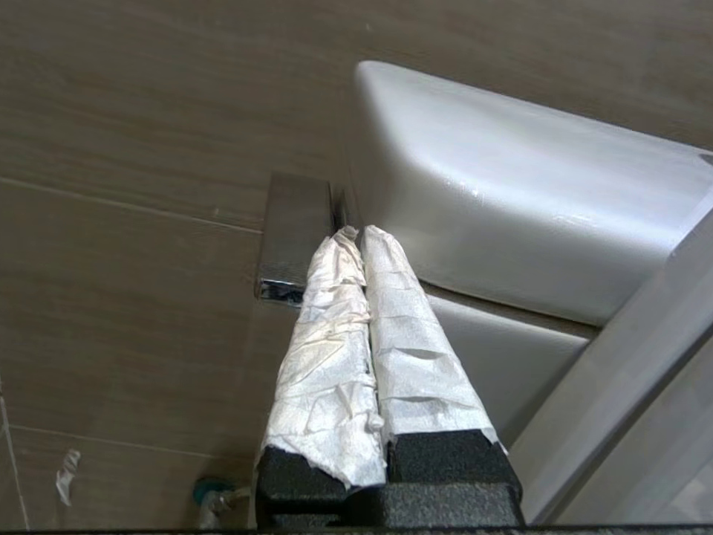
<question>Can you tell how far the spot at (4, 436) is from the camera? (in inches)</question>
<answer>21.3 in</answer>
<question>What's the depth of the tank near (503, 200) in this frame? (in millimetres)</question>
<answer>138 mm</answer>
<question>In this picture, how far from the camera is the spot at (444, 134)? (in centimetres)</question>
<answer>17.2 cm</answer>
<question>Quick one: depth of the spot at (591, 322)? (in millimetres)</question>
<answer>155 mm</answer>
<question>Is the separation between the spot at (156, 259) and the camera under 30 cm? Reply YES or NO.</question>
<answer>NO</answer>
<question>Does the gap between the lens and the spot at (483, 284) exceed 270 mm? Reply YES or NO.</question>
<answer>NO</answer>
